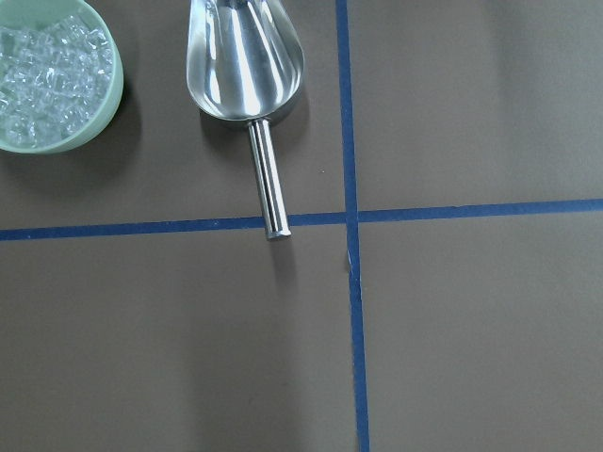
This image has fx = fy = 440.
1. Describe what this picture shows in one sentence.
A shiny metal scoop lies on a grey-brown surface divided by blue lines, next to a pale green bowl of clear, ice-like pieces.
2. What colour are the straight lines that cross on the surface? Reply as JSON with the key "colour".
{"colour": "blue"}
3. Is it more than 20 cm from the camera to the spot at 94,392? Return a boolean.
true
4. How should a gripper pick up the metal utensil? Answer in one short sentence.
Grip it firmly by its narrow handle and keep it level while lifting.
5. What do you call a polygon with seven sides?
A heptagon
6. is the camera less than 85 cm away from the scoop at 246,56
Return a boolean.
true
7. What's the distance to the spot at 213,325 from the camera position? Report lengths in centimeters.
Estimated at 37.3 cm.
